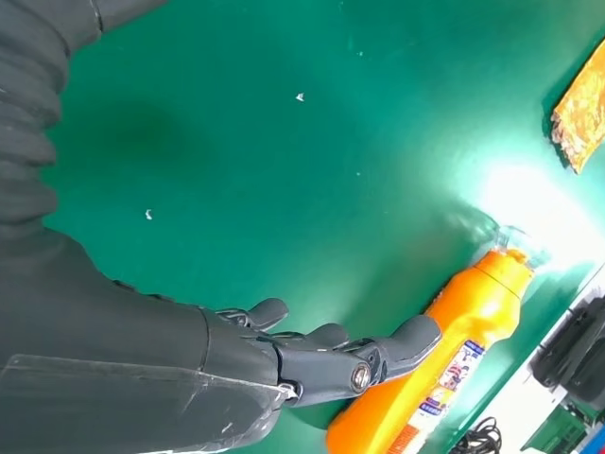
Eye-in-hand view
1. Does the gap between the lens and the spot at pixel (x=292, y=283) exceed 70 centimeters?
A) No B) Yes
A
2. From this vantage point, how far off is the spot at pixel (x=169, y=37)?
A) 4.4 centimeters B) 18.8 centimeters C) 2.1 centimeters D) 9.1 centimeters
B
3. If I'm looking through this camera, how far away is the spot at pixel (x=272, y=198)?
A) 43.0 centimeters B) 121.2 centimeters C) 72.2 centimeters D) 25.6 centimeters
D
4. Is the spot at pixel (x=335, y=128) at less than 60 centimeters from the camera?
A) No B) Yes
B
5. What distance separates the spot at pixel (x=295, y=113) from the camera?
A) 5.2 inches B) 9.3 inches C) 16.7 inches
B
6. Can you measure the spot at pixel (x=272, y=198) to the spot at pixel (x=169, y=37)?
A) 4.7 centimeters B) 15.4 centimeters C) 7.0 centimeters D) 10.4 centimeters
D
